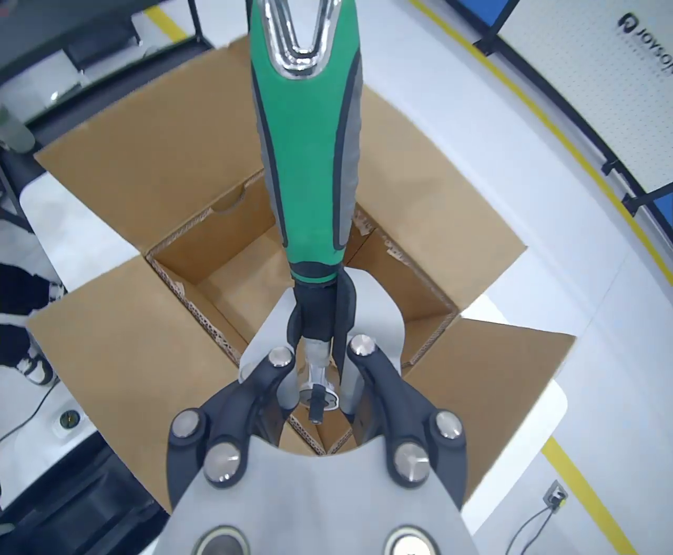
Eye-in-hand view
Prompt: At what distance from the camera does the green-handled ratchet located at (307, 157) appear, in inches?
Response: Around 3.1 inches

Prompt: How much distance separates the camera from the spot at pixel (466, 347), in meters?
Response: Around 0.267 meters

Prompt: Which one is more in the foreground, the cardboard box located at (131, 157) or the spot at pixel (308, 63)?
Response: The spot at pixel (308, 63)

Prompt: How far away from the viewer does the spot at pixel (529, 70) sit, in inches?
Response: Around 62.6 inches

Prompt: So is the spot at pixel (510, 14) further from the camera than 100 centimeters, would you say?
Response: Yep

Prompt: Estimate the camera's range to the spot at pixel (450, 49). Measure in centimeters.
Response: Around 166.7 centimeters

